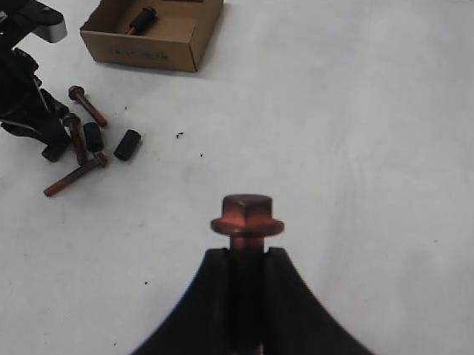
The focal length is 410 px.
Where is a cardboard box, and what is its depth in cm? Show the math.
Pixel: (138, 51)
Opposite edges: (87, 21), (218, 21)
Apparent size = 218 - 87 = 131 px
Actual size ≈ 17.3 cm
Distance from the camera = focal length × actual size / apparent size = 410 × 17.3 / 131 = 54.1 cm
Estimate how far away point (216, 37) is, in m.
0.571
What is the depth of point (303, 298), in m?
0.084
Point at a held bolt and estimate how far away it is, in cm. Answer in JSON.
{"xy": [246, 216], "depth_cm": 10.3}
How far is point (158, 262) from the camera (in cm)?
40.3
